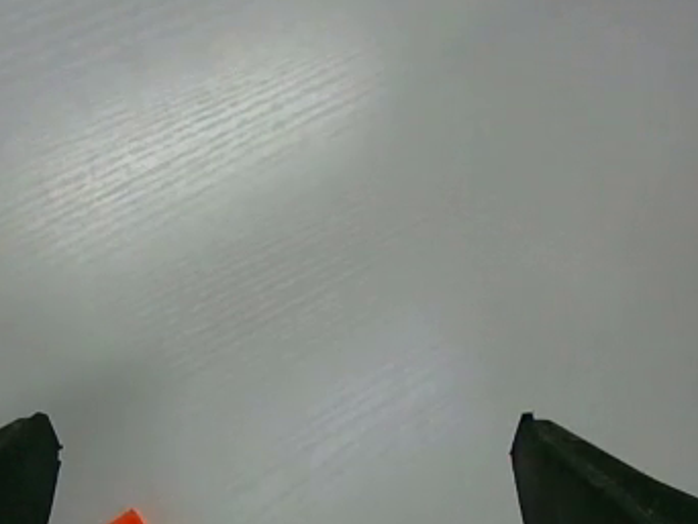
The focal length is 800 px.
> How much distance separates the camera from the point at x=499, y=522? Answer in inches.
14.2 in
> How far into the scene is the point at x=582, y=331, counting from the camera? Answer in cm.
37.9 cm
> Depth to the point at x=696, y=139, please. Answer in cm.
40.9 cm
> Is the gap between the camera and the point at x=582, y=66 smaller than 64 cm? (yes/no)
yes
